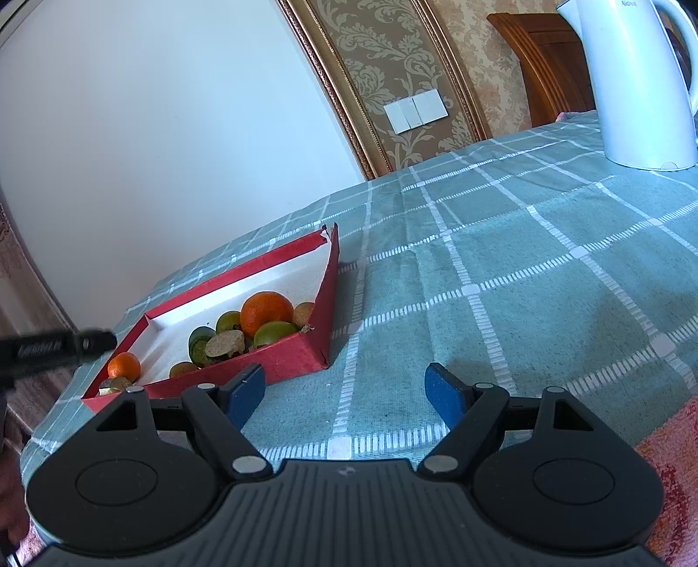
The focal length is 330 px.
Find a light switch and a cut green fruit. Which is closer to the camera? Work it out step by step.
Light switch: pixel (430, 107), depth ~ 79.5 cm
Cut green fruit: pixel (270, 331), depth ~ 22.7 cm
Comparison: 22.7 < 79.5
Answer: cut green fruit
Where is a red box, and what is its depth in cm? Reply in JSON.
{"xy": [301, 268], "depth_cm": 37.7}
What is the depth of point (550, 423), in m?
0.064
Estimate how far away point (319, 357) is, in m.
0.212
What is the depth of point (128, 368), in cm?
31.2
